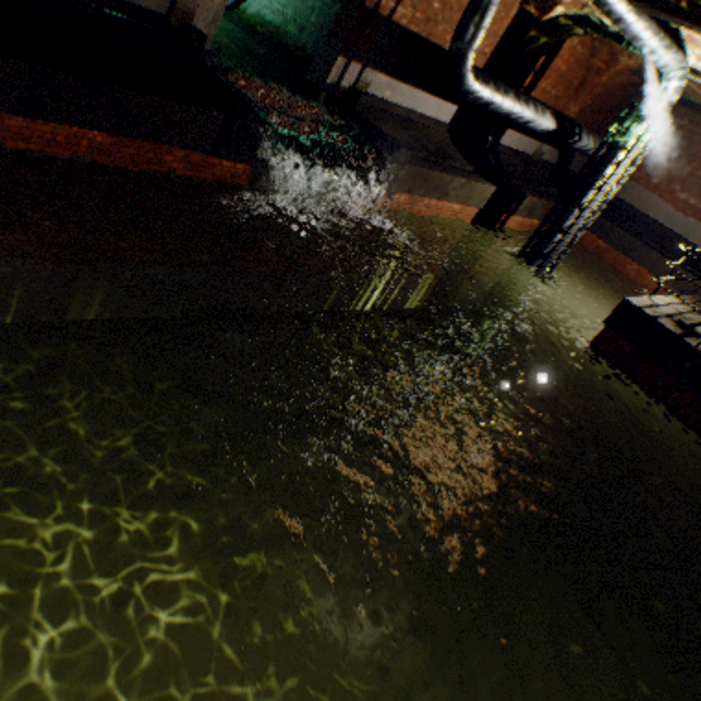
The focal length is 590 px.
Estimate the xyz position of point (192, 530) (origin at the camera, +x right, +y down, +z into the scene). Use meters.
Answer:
(-2.47, 2.71, 9.29)

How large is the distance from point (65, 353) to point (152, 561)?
370 centimetres

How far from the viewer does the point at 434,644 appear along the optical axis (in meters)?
10.2

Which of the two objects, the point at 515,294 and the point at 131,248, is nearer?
the point at 131,248

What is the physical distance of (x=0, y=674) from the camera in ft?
22.1

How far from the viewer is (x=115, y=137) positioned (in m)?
7.91

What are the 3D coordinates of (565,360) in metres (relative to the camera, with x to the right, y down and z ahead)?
(7.70, 0.19, 22.73)

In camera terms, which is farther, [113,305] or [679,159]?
[679,159]

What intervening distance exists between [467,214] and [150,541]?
1155cm

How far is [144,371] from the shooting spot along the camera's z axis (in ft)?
34.9

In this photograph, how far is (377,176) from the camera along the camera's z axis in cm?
1230

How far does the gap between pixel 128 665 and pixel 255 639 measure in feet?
5.72

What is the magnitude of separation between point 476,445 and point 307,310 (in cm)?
503

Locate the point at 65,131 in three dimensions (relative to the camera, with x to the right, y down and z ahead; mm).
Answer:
(-3897, -2990, 7387)

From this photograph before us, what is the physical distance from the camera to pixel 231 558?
931 cm

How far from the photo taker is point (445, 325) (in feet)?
63.1

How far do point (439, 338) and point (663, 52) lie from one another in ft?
30.9

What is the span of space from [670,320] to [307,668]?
380 inches

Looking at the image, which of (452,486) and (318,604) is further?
(452,486)

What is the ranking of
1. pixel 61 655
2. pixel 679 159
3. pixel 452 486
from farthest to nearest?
pixel 679 159
pixel 452 486
pixel 61 655

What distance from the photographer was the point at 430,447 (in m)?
14.1

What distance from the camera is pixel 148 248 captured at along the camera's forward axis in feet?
32.2

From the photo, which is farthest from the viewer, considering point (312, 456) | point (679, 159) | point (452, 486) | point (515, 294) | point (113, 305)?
point (679, 159)
